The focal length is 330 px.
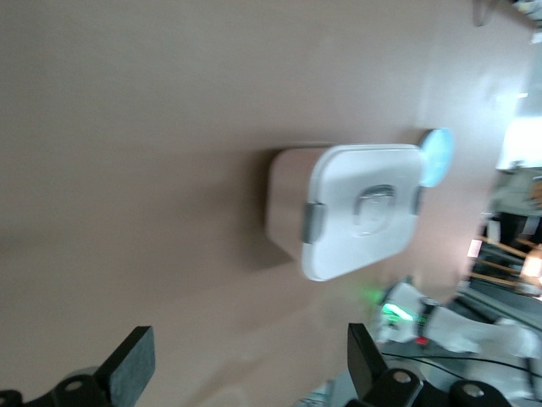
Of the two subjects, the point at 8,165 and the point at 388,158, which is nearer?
the point at 8,165

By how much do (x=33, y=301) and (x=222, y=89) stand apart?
16.11 inches

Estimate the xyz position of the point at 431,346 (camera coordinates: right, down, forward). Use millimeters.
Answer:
(554, 489, 1144)

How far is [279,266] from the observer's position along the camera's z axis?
0.73m

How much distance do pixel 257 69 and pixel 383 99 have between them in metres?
0.37

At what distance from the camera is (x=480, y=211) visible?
145.2cm

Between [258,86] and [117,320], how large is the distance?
0.46 m

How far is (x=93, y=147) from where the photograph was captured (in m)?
0.44

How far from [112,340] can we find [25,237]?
0.22 m

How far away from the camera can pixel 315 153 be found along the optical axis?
1.770ft

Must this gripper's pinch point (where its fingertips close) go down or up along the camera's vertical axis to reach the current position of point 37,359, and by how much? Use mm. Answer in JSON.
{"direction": "down", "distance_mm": 158}

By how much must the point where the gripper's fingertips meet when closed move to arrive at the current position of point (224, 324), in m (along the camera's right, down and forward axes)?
(-0.091, 0.180, 0.514)

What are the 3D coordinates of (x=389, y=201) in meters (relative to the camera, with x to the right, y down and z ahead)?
(0.226, -0.011, 0.637)

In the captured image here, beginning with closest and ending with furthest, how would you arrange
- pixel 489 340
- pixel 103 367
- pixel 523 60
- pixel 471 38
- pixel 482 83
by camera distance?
pixel 103 367, pixel 489 340, pixel 471 38, pixel 482 83, pixel 523 60

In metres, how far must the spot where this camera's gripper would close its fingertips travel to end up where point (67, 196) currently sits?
0.38

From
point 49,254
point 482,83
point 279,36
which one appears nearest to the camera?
point 49,254

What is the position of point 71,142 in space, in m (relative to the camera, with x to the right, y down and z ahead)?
(-0.260, -0.082, 0.418)

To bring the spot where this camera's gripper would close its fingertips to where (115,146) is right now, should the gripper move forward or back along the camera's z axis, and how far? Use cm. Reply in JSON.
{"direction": "forward", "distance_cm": 28.8}

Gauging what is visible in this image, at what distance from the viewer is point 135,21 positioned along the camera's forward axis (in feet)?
1.39

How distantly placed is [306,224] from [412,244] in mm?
739

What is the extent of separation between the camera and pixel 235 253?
640 mm

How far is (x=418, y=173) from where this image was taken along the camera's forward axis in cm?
67.3

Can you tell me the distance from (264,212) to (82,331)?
36.3 centimetres

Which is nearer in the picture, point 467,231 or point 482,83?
point 482,83

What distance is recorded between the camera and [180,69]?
0.48 m

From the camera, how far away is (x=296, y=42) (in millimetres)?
586

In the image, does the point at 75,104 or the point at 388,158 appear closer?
the point at 75,104
